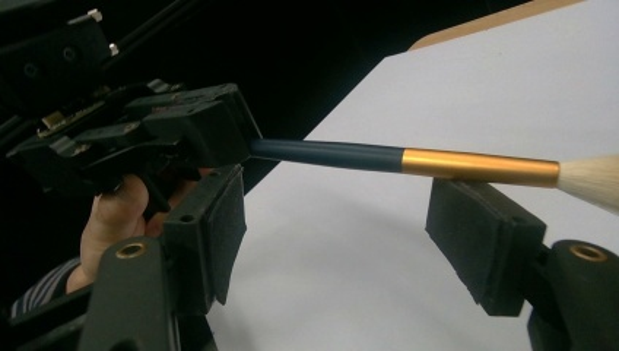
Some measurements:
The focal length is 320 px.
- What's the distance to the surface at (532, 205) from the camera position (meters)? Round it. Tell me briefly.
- Relative to the camera, the surface at (532, 205) sits at a depth of 0.19 meters.
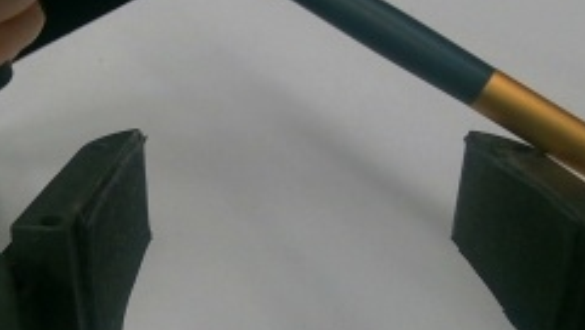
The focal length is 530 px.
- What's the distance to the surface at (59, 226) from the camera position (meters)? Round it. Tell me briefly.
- Relative to the camera, the surface at (59, 226) sits at a depth of 0.07 meters.
